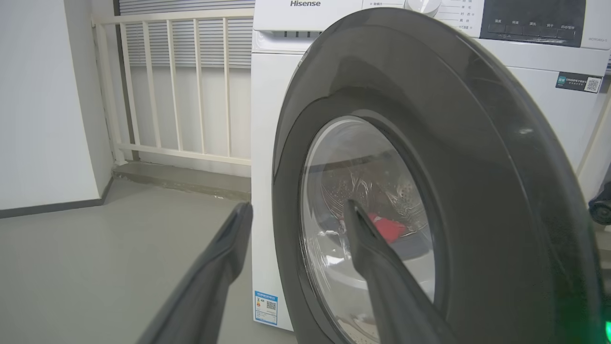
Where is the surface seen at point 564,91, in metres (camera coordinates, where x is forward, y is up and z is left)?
(0.342, 0.144, -0.403)

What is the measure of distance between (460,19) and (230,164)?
4.858 feet

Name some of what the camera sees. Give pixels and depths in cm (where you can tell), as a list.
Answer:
- white railing (177, 86): 142.8 cm
- wall (43, 95)

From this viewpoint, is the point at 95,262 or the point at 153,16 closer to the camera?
the point at 95,262

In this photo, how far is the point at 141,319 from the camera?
658 millimetres

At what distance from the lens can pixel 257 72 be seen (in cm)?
44.4

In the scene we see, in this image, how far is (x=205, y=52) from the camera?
1.310 m

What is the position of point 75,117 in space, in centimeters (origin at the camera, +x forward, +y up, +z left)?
(115.6, 34.5, 120.3)

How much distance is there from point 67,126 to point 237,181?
3.053ft

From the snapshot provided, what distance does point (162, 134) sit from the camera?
5.169ft

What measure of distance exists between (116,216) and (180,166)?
0.616m

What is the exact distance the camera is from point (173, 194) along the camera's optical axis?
1.489 metres

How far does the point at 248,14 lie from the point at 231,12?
10.0cm

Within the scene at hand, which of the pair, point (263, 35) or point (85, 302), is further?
point (85, 302)

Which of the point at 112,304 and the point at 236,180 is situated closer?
the point at 112,304

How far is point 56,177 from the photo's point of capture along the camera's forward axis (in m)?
1.193

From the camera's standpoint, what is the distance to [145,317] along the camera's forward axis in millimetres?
648

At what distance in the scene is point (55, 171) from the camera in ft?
3.887
